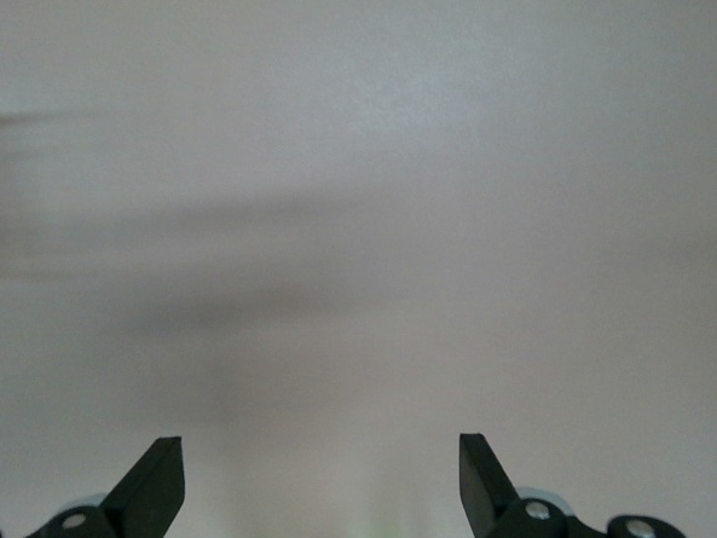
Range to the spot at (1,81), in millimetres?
470
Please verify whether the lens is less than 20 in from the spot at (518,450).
no
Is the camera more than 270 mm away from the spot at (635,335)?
yes
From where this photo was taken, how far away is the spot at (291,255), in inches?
20.9
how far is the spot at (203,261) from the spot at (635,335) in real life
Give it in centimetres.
52.7
